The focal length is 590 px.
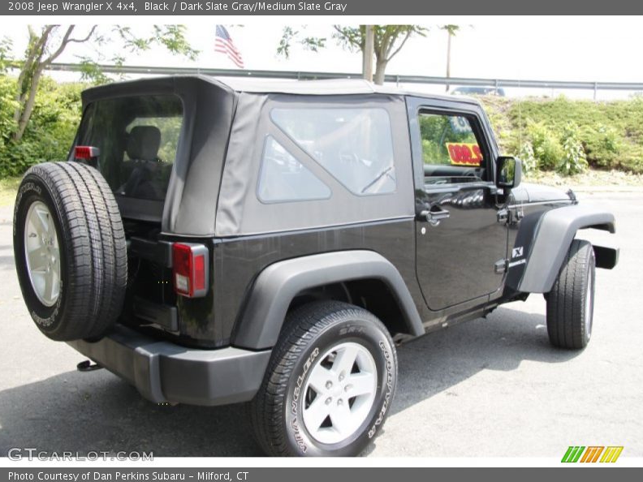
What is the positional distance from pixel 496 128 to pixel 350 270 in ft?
55.5

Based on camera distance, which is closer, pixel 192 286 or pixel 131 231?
pixel 192 286

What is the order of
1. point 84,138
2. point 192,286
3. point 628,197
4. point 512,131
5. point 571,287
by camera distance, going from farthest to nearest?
point 512,131 > point 628,197 > point 571,287 > point 84,138 > point 192,286

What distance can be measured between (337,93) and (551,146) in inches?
630

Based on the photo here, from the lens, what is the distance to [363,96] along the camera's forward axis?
3180mm

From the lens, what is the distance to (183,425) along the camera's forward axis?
3.42 m

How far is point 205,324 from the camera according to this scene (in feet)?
8.41

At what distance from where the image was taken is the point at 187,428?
3.39 m

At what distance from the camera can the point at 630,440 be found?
128 inches

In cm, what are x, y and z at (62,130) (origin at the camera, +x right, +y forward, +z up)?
(-705, 1608, 302)

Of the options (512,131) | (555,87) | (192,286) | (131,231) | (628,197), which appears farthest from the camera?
(555,87)

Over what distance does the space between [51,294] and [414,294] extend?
1915 mm

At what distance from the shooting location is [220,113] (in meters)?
2.65

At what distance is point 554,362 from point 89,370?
3.24 m

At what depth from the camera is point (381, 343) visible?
305 cm

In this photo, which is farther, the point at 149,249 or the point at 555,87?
the point at 555,87

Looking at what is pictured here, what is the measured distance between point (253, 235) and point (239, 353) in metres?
0.52

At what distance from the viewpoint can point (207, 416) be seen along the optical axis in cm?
353

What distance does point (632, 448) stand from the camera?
3164 mm

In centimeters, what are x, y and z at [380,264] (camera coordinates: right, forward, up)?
(30, 306, -12)

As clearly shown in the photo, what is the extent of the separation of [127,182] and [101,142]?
45 cm

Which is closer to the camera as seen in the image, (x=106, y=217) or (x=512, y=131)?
(x=106, y=217)

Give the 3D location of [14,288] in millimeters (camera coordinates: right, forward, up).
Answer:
(-3276, 6292, -507)
